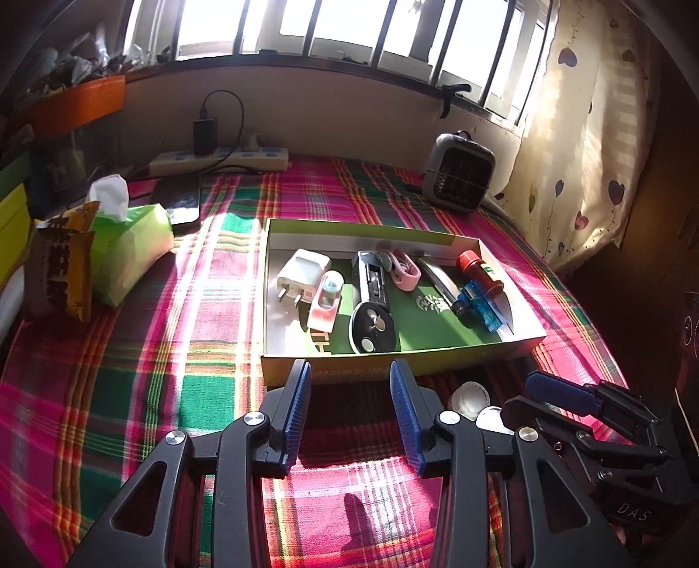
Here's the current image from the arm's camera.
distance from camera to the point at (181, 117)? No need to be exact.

0.37 meters

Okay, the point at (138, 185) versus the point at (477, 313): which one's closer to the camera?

the point at (477, 313)

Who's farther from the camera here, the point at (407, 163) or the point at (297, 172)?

the point at (407, 163)

